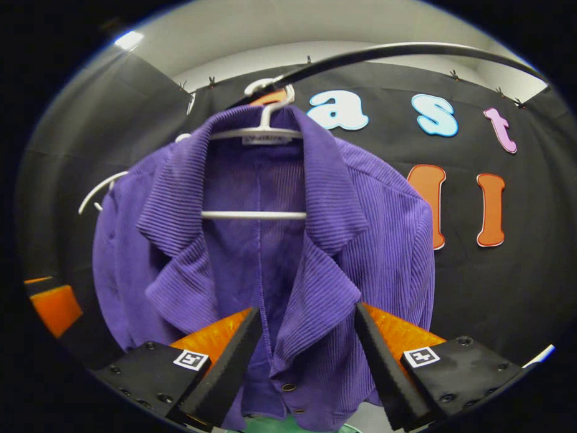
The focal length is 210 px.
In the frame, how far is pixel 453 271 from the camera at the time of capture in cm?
47.6

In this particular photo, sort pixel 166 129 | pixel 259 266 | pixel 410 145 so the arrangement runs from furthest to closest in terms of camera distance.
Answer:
pixel 166 129 → pixel 410 145 → pixel 259 266

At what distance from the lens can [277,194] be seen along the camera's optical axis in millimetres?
212

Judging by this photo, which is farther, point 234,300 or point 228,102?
point 228,102

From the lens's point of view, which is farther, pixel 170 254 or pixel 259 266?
pixel 259 266

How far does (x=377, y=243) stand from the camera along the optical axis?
0.563 feet

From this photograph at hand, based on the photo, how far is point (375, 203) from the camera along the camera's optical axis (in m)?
0.182

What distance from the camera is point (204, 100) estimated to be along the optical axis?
3.189ft

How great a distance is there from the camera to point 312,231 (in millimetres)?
157

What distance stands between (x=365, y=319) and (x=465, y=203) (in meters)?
0.681

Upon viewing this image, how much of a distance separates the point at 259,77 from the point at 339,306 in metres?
1.230

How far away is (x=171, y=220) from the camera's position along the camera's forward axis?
0.514 ft

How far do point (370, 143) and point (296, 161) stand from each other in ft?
1.793

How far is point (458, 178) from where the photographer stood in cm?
49.9

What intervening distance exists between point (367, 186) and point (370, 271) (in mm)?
95

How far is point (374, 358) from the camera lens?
7.5 cm

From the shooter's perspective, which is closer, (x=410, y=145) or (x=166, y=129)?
(x=410, y=145)

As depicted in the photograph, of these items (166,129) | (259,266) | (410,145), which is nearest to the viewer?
(259,266)

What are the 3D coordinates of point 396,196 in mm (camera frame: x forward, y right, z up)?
(189, 114, 25)

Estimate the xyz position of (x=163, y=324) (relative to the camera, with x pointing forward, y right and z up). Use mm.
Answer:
(160, -145, -134)

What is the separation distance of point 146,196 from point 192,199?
64mm

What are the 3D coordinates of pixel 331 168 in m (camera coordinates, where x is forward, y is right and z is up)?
(0.167, 0.037, 0.048)

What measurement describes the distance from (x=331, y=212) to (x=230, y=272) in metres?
0.131
